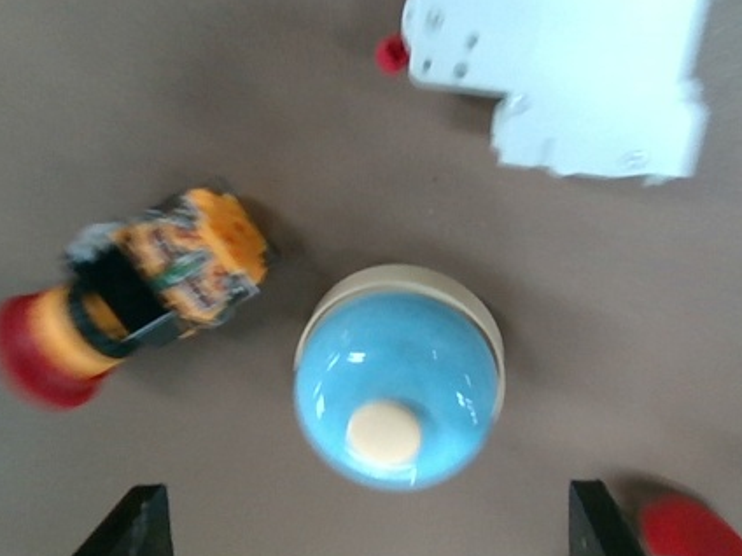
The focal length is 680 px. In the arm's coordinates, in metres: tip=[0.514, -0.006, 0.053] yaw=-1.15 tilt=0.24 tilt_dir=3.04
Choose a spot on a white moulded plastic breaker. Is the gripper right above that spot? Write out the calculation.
White moulded plastic breaker: pixel (559, 0)
Where the gripper would land: (381, 446)
Offset right in the image: about 0.041 m
Offset up in the image: about 0.112 m
Image right, in the arm's axes = (cos(yaw), sin(yaw)) = (cos(-1.15), sin(-1.15)) = (0.408, -0.913)
Image up, in the arm's axes = (-sin(yaw), cos(yaw)) = (0.913, 0.408)
Move = offset right * image right + offset up * image up = 0.041 * (0.408, -0.913) + 0.112 * (0.913, 0.408) = (0.119, 0.008) m
Target = tip + move = (0.514, -0.006) + (0.119, 0.008) = (0.633, 0.002) m
Length of the move = sqrt(0.119^2 + 0.008^2) = 0.119 m
Lined up (within 0.02 m)? 0.119 >= 0.02, so no
